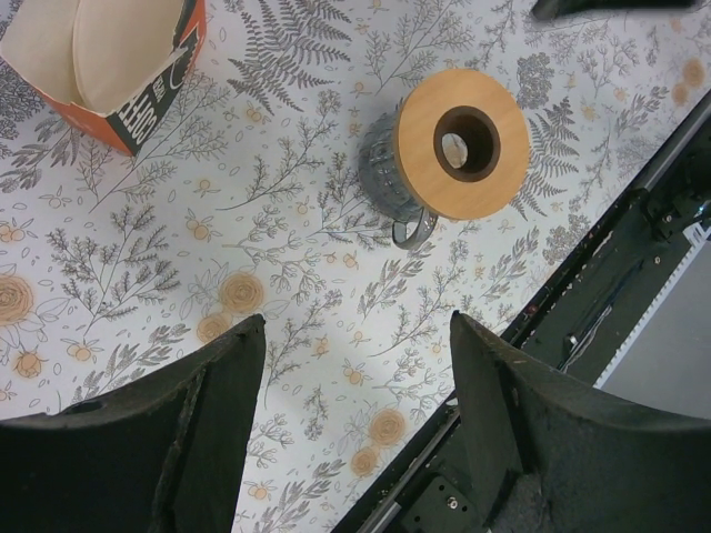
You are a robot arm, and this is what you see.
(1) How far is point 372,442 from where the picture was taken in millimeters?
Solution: 443 millimetres.
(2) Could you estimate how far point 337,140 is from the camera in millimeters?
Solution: 422 millimetres.
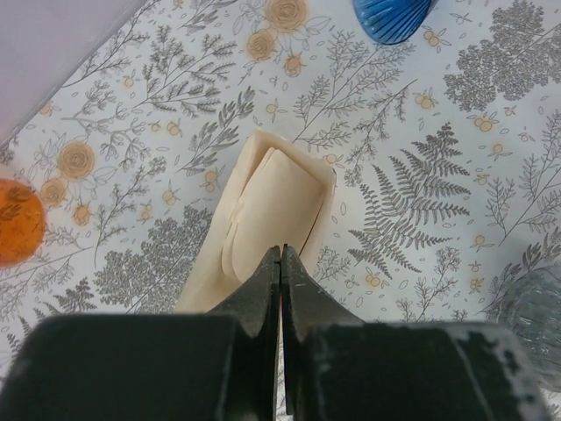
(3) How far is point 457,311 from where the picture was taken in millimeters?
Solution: 324 millimetres.
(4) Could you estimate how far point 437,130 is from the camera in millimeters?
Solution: 327 millimetres.
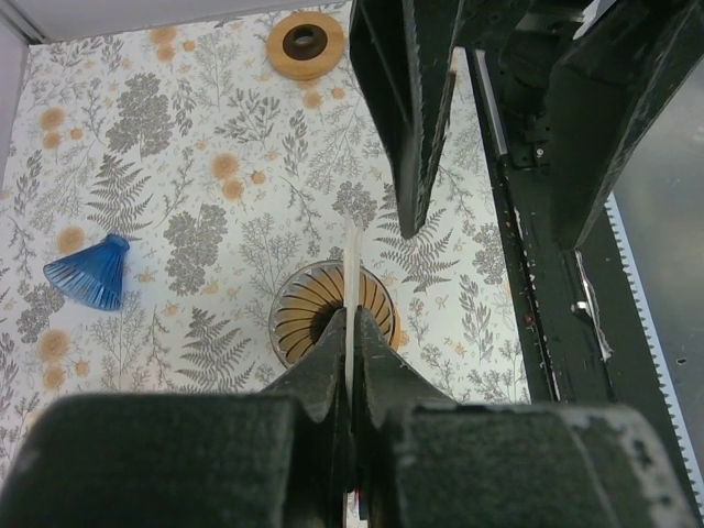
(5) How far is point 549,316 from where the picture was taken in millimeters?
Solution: 512 millimetres.
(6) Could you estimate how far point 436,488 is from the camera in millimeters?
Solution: 30 millimetres.
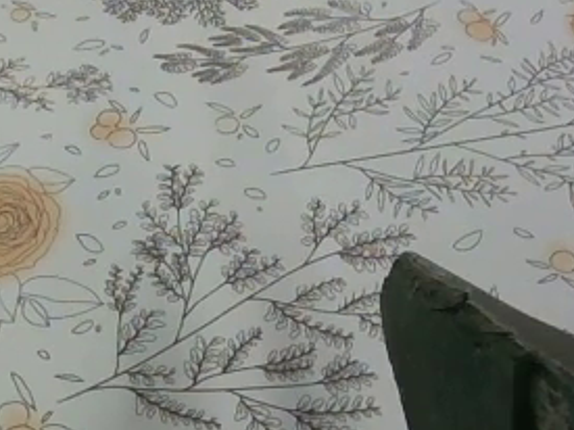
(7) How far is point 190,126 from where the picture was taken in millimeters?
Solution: 284 millimetres.
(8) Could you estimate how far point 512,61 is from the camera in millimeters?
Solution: 314 millimetres.
